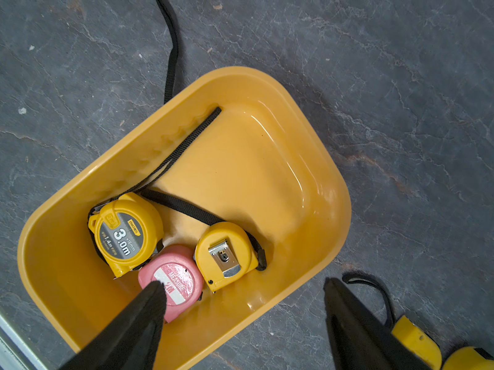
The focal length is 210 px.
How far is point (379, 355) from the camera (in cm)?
5.8
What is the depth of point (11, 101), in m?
0.21
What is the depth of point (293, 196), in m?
0.23
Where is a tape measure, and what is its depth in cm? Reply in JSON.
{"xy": [126, 225], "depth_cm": 19.1}
